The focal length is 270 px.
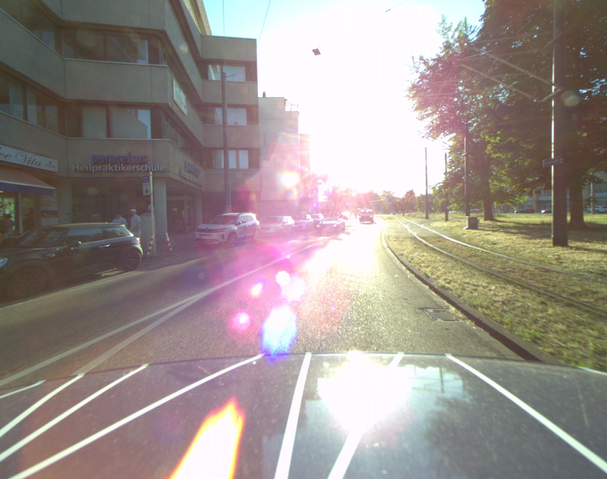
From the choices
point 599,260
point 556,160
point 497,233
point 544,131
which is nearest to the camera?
point 599,260

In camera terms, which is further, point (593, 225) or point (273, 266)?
point (593, 225)

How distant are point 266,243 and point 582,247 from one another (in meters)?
13.5

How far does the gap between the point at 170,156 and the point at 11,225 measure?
762cm

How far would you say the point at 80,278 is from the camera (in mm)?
6757

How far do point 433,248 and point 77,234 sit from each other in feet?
39.8

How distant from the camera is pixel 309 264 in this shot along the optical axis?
910 centimetres

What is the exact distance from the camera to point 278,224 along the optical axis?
1851 centimetres

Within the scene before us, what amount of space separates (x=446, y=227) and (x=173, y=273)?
20.0 meters

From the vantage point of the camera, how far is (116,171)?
45.6ft

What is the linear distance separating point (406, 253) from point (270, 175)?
103ft

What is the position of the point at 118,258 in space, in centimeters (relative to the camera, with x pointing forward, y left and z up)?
(768, 507, -49)

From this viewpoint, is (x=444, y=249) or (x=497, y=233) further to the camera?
(x=497, y=233)

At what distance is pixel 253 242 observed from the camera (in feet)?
51.3

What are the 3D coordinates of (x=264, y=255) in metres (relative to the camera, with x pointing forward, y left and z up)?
(11.16, 1.55, -0.63)

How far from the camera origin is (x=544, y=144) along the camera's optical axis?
13600 millimetres

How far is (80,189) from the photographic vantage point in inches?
717

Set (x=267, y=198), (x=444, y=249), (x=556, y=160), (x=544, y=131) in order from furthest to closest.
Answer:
(x=267, y=198) → (x=544, y=131) → (x=444, y=249) → (x=556, y=160)

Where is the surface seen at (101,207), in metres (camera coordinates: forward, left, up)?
(20.91, 15.31, 2.49)

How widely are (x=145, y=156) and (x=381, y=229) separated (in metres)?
18.7

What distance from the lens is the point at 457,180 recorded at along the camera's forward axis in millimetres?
22812

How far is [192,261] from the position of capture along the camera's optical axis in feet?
33.8
